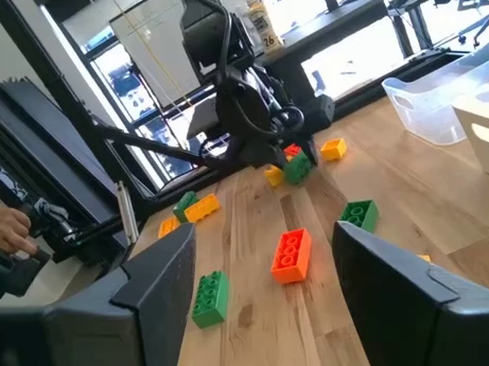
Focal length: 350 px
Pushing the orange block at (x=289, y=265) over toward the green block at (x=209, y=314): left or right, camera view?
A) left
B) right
A) left
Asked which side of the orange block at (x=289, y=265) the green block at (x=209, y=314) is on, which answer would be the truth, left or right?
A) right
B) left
B) left
